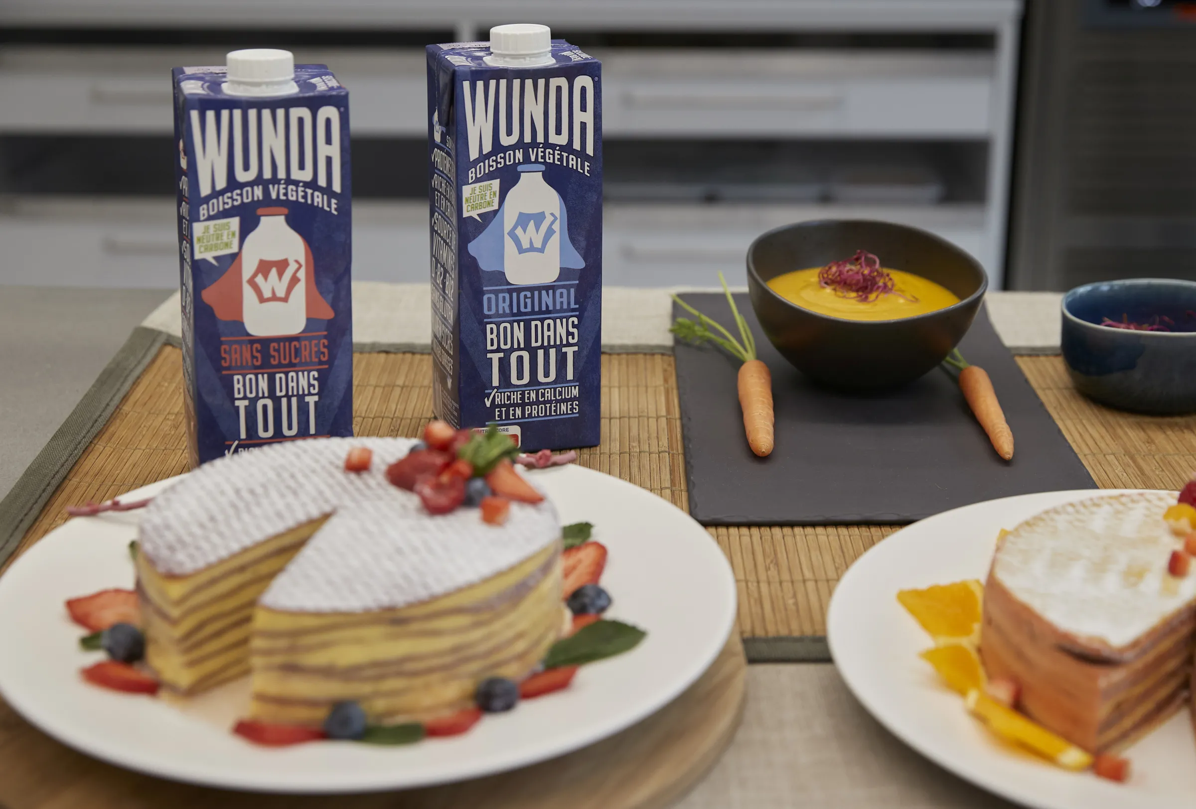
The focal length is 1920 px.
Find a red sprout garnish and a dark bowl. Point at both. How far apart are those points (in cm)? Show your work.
Red sprout garnish: pixel (859, 279), depth ≈ 117.4 cm
Dark bowl: pixel (862, 339), depth ≈ 112.2 cm
Offset in the image plane ≈ 3.9 cm
Depth offset = 117.4 - 112.2 = 5.2 cm
Total distance = √(offset in the image plane² + depth offset²) = √(3.9² + 5.2²) = 6.5 cm
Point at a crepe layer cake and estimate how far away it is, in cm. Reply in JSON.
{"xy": [339, 585], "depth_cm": 83.3}
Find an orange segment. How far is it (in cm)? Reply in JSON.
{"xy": [1026, 731], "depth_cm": 82.4}
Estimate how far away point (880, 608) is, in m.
0.899
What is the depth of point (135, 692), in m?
0.844
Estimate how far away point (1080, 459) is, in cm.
109.4
